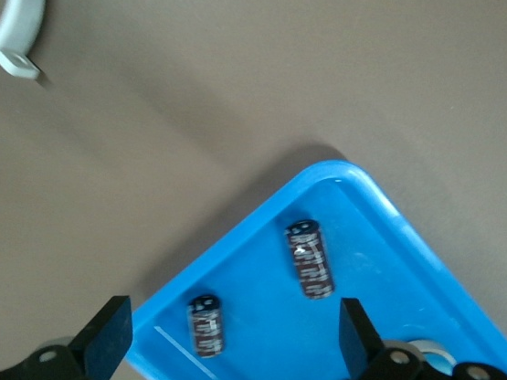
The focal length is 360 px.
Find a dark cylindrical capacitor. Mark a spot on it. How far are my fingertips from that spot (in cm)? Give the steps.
Where the fingertips would meet: pixel (235, 316), depth: about 16.4 cm
Dark cylindrical capacitor: pixel (304, 236), depth: about 27.4 cm
Forward = object depth - fingertip depth = 27.4 - 16.4 = 11.0 cm
Right of the fingertips: about 4.7 cm
Down from the fingertips: about -2.1 cm
Distance = sqrt(forward^2 + right^2 + down^2) = sqrt(11.0^2 + 4.7^2 + (-2.1)^2) = 12.1 cm
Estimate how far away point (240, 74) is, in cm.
27.3
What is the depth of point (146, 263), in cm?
31.8
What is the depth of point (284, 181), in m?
0.296
